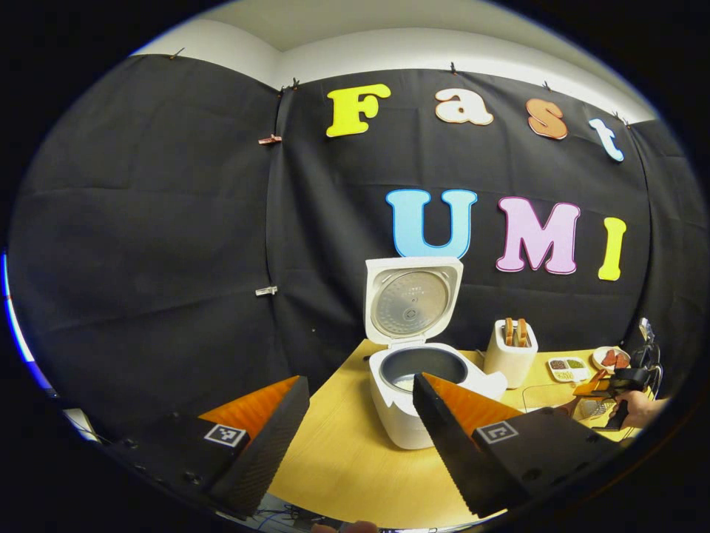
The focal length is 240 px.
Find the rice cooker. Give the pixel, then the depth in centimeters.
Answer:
[400, 420], 30.6 centimeters

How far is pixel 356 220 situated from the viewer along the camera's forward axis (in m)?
0.88

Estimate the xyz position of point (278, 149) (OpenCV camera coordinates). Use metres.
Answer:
(-0.340, -0.596, 0.897)

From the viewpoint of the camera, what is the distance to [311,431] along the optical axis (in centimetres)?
39.3

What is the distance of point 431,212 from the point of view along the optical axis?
2.589 feet

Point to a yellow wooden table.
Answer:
[353, 459]

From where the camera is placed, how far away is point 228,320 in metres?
0.75

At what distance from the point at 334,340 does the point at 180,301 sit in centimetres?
66.4

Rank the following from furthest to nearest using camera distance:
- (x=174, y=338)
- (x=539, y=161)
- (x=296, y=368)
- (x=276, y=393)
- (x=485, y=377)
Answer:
(x=296, y=368), (x=539, y=161), (x=174, y=338), (x=485, y=377), (x=276, y=393)

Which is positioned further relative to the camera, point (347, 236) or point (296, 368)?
point (296, 368)

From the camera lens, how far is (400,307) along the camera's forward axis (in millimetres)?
538

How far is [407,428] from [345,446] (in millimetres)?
164

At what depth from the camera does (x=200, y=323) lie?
63.8 cm

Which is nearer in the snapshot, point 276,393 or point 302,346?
point 276,393

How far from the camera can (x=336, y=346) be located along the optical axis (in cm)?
99.5

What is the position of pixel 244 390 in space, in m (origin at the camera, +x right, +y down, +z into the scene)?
(-0.450, 0.569, 0.761)

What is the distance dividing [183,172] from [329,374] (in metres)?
1.14

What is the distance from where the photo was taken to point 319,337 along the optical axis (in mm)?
1010

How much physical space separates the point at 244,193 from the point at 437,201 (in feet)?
2.36
